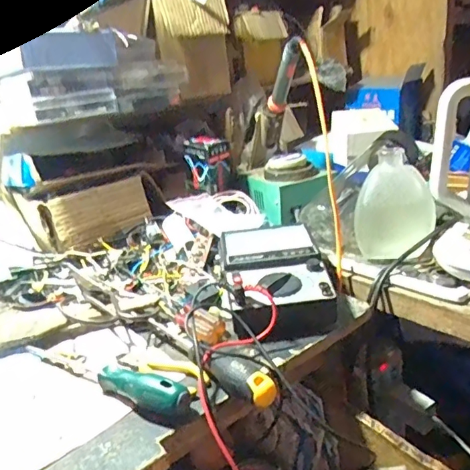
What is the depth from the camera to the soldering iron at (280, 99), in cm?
68.5
